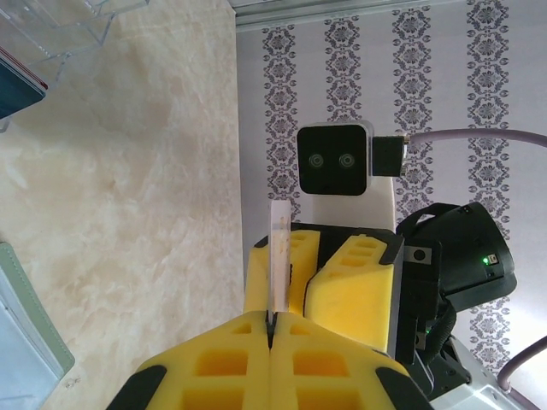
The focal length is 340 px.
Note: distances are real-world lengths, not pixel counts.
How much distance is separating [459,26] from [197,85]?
20.88 inches

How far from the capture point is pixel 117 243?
0.30 metres

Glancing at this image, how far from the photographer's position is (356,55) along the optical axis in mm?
687

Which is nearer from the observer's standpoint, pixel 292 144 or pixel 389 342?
pixel 389 342

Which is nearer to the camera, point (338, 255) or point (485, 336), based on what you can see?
point (338, 255)

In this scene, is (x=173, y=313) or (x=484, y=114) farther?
(x=484, y=114)

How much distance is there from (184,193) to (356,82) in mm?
458

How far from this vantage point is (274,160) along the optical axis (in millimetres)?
728

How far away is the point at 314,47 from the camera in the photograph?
705 millimetres

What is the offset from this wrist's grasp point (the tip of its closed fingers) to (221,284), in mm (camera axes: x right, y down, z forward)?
(-76, 91, 455)

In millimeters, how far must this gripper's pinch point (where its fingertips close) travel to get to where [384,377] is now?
40

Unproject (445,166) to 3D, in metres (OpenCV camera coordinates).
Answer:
(0.344, -0.081, 0.646)

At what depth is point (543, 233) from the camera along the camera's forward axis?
61.0 cm

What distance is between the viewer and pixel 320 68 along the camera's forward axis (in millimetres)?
704

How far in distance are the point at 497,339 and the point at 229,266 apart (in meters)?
0.53

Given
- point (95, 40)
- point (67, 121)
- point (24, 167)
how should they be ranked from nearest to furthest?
point (24, 167) < point (67, 121) < point (95, 40)

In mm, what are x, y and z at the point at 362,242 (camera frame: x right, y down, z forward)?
(46, 16, 162)

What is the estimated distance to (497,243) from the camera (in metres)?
0.23

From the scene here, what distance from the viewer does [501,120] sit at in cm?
63.2

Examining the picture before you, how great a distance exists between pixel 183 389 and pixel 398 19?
78.5cm

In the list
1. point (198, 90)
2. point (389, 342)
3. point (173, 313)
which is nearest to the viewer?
point (389, 342)

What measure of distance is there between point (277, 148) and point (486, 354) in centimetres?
57.8

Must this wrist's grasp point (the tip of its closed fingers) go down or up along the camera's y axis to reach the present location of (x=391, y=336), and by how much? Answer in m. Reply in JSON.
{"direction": "down", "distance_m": 0.021}

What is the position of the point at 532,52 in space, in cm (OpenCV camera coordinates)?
(48.8, -28.7, 61.5)

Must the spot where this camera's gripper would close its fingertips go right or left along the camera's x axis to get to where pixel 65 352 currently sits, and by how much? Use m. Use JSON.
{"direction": "left", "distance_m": 0.141}

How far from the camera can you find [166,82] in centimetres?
38.6

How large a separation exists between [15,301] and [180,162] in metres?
0.25
